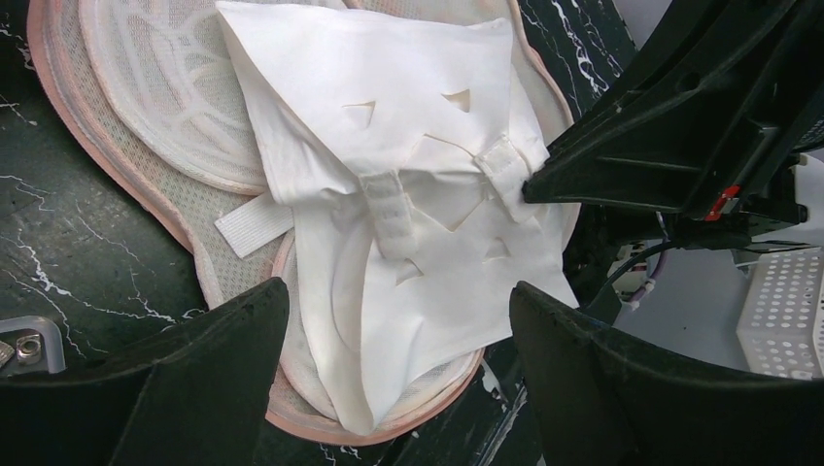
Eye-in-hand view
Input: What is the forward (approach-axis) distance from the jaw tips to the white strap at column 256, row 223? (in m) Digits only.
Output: 0.060
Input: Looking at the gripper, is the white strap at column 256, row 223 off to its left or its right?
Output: left
